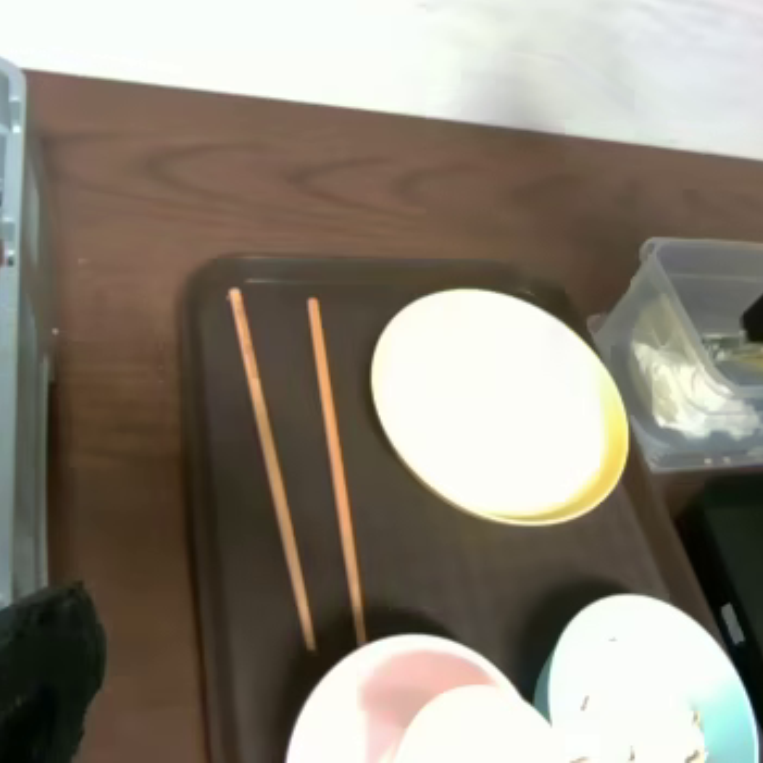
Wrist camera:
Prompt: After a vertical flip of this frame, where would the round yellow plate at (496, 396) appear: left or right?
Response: right

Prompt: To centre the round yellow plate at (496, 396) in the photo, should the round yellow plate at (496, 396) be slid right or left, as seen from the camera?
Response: left

